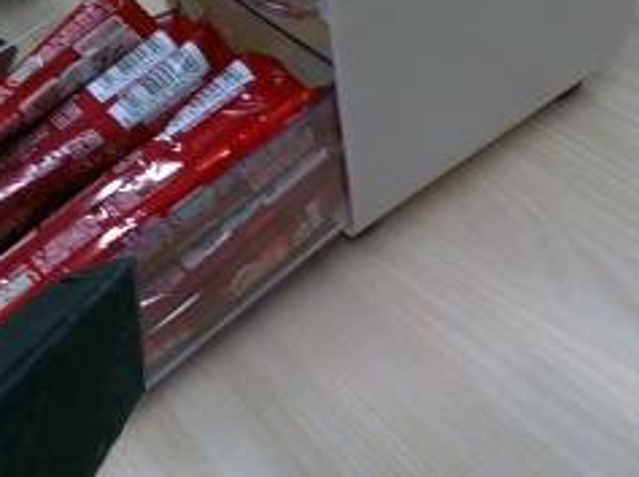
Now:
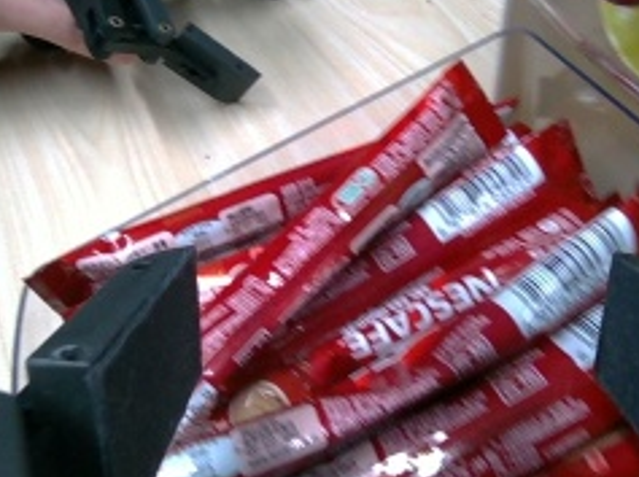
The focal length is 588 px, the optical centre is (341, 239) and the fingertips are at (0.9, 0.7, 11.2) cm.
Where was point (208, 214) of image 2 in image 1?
out of view
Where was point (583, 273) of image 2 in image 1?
[165, 83]
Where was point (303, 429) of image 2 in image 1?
out of view
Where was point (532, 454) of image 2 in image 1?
[136, 199]
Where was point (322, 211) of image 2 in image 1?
out of view
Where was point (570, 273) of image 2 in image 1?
[156, 84]
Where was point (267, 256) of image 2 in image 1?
out of view
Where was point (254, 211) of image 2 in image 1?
out of view
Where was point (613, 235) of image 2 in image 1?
[186, 58]
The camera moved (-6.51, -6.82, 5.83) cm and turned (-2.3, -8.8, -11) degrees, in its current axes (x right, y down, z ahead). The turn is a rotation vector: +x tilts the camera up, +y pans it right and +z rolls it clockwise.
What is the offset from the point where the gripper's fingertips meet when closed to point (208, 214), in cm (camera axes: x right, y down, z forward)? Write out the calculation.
Same point in image 1: out of view, so can't triangulate
Estimated depth ≈ 16.0 cm
Right of the camera = (x - centre x) · depth / focal length = (208 - 341) · 16.0 / 588 = -3.6 cm
Down from the camera = (y - centre y) · depth / focal length = (214 - 239) · 16.0 / 588 = -0.7 cm
From the fingertips = (right, down, depth) - fingertips = (-3.6, -0.7, 16.0) - (0.9, 0.7, 11.2) = (-4.5, -1.4, 4.8) cm
If I closed now, would that point be between the fingertips? no
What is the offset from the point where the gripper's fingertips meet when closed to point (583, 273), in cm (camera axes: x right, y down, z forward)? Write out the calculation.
Same point in image 1: (165, 83)
Lens distortion: small
Corrected for the turn = (165, 83) rotated by (2.3, 8.8, 11) degrees = (292, 41)
Disparity in x = 292 - 583 = -291 px
Pixels from centre = 292 - 341 = -49 px
Depth = (focal length · move right - pixels from centre · move ahead) / disparity = (588 · (-6.51) - (-49) · 5.83) / (-291) = (-3827.88 - (-285.67)) / (-291) = -3542.21 / (-291) = 12.2 cm
Right of the camera = (x - centre x) · depth / focal length = (583 - 341) · 12.2 / 588 = 5.0 cm
Down from the camera = (y - centre y) · depth / focal length = (273 - 239) · 12.2 / 588 = 0.7 cm
From the fingertips = (right, down, depth) - fingertips = (5.0, 0.7, 12.2) - (0.9, 0.7, 11.2) = (4.1, 0.0, 1.0) cm
If I closed now, would that point be between the fingertips? maybe
